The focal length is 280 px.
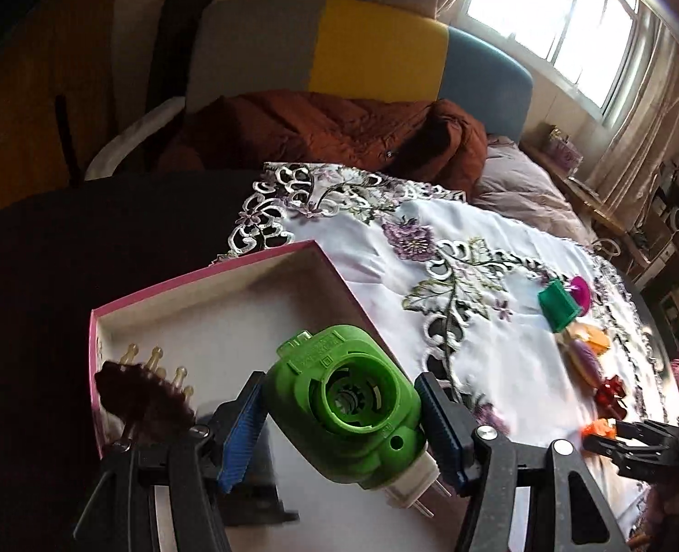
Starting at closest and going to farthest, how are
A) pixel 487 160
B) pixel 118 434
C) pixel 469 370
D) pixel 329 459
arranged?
pixel 329 459 → pixel 118 434 → pixel 469 370 → pixel 487 160

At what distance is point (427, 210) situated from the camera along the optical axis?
34.2 cm

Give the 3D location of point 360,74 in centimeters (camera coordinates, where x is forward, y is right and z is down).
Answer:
(64.7, 5.7, -57.5)

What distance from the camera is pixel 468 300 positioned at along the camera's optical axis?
25.3cm

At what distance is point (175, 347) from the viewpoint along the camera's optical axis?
6.65 inches

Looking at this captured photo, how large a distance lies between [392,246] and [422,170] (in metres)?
0.34

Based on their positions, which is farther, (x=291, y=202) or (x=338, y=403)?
(x=291, y=202)

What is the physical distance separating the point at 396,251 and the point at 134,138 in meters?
0.61

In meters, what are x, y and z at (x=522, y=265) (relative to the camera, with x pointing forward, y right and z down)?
(0.327, 0.250, -0.020)

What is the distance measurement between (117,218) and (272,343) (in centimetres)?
24.8

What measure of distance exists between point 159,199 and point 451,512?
40.5 centimetres

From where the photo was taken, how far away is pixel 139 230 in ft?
0.78

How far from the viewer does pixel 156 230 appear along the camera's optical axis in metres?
0.24

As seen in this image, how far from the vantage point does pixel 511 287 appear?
0.943 ft

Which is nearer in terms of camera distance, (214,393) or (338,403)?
(338,403)

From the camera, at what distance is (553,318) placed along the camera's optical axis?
26.6 cm

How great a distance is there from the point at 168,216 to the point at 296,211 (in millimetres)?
140

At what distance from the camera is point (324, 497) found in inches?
4.92

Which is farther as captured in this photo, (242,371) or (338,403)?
(242,371)

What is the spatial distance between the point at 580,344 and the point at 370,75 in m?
0.80

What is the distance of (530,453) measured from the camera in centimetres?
5.9

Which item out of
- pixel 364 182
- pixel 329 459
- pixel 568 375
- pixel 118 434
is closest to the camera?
pixel 329 459

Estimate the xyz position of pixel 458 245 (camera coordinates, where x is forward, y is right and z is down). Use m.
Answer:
(0.309, 0.139, -0.038)
